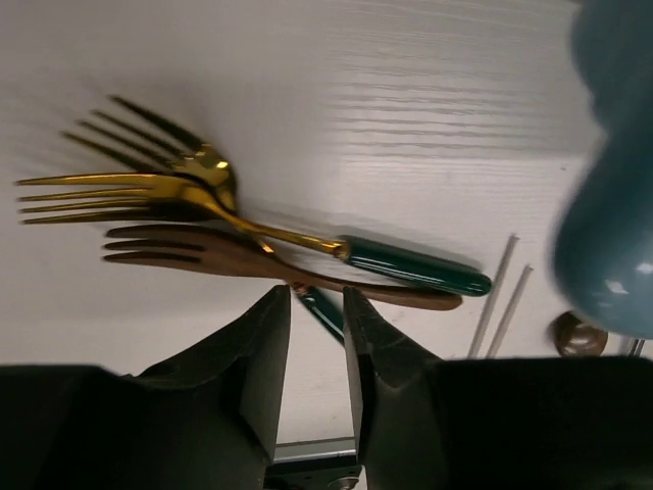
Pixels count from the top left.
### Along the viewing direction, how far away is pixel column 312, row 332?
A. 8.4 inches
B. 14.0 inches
A

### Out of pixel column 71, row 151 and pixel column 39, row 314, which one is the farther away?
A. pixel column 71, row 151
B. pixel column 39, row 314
B

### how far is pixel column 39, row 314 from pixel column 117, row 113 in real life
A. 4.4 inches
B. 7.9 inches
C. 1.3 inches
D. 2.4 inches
A

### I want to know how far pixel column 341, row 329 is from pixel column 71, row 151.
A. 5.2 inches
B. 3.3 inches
A

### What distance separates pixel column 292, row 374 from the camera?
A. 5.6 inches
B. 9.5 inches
B

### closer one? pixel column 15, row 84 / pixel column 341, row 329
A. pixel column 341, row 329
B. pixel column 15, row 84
B

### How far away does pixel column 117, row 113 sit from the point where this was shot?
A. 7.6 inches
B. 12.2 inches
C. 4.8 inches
C

